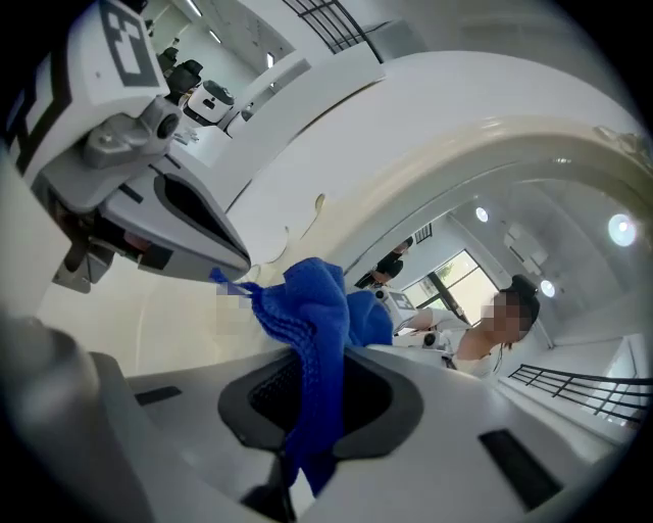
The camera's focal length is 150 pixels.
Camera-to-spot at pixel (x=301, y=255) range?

From where the picture was taken, the spot at pixel (x=301, y=255) is about 15.1 cm away.

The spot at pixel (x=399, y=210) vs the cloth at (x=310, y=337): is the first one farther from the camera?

yes

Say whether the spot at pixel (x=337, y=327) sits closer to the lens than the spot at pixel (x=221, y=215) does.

yes

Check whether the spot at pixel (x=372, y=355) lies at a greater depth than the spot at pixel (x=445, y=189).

no

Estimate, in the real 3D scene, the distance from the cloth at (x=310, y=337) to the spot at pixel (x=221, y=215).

As the crow flies, the cloth at (x=310, y=337) to the spot at pixel (x=221, y=215) is 12.3 cm.

